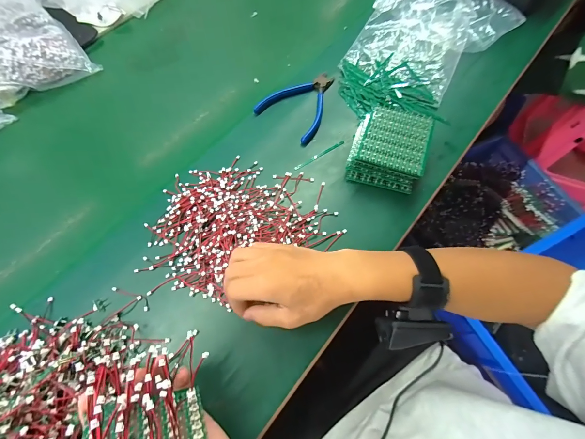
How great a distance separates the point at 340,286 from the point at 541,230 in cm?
81.5

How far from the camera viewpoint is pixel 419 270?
267 millimetres

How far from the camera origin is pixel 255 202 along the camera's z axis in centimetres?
38.2

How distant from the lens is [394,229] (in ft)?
1.20

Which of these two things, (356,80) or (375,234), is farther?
(356,80)

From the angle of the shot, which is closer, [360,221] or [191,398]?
[191,398]

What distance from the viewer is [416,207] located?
1.241 ft

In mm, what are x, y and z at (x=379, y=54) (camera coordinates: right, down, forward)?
(151, -285, 488)

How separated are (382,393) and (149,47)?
76.5 centimetres

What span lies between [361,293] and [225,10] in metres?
0.69

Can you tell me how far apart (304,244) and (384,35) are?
0.41 meters

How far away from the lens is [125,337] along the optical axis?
317 millimetres

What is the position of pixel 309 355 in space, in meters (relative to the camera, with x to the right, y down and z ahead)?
(0.019, 0.152, 0.315)

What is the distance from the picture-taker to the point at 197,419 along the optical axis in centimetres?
24.2

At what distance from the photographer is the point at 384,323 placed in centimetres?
28.7

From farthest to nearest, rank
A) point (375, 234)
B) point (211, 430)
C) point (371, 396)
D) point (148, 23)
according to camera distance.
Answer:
point (148, 23)
point (371, 396)
point (375, 234)
point (211, 430)

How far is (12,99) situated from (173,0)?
36.7 centimetres

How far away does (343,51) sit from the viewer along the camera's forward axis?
511 mm

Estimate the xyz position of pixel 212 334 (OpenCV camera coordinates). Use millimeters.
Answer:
(-90, 130, 319)

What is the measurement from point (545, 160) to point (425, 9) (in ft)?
2.84

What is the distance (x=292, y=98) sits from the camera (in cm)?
46.6

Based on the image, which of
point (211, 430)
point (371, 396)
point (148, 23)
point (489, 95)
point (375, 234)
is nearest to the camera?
point (211, 430)

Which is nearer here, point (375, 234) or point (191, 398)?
point (191, 398)
